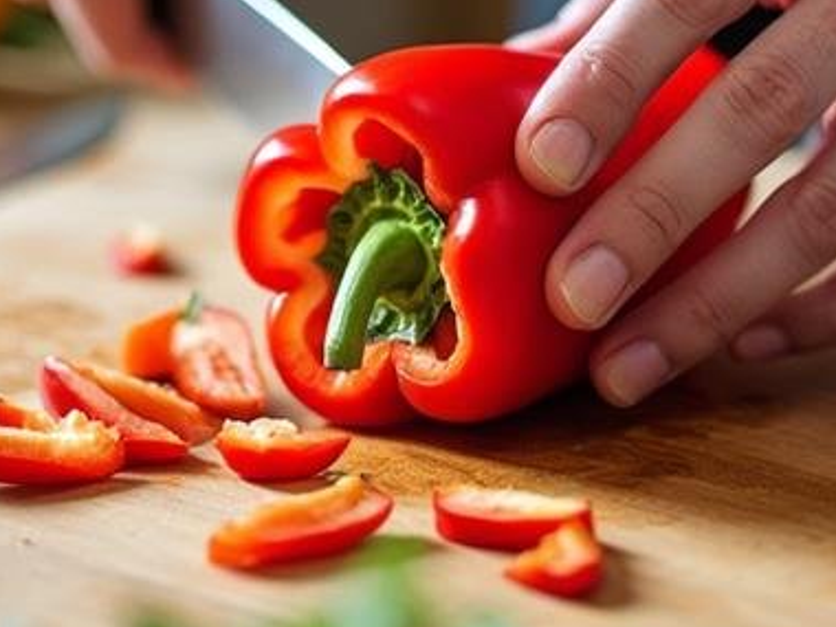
Using depth, how far is the spot at (x=537, y=463) from the red bell pepper near (x=427, y=236) in millimeters? Answer in JSON.
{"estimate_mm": 52}
What distance is there between the spot at (x=502, y=201) and the spot at (x=559, y=414) in millimeters? Answer in JSON.
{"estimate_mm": 62}
Along the viewing direction, how far away is the red bell pepper near (x=427, y=236) in millimeters? Answer in JSON.
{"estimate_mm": 877}
Please tell me the depth of the spot at (x=502, y=201) as seen from the camera. Answer in millimeters. Answer in JSON.
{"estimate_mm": 860}
The spot at (x=537, y=463) is how far from the camera in millimeters? Answer in JSON.
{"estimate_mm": 871}
Is the gap between the camera and the spot at (x=537, y=348) smaller than 1000 mm? Answer in JSON.
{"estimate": true}
Does the spot at (x=559, y=414) fall at a range of less than 500 mm from the camera? Answer in JSON.
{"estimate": false}
